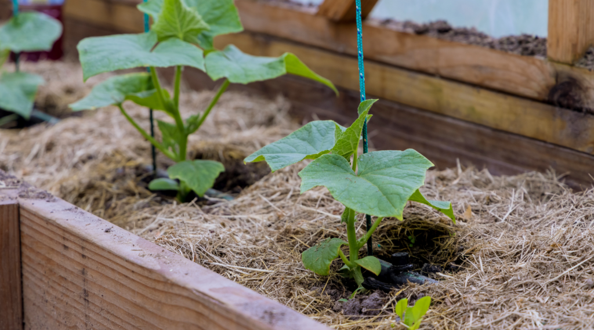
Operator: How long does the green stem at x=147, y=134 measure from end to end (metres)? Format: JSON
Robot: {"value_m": 0.10}
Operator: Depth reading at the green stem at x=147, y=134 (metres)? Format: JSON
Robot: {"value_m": 1.05}
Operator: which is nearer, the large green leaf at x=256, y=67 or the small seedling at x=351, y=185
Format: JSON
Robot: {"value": "small seedling"}
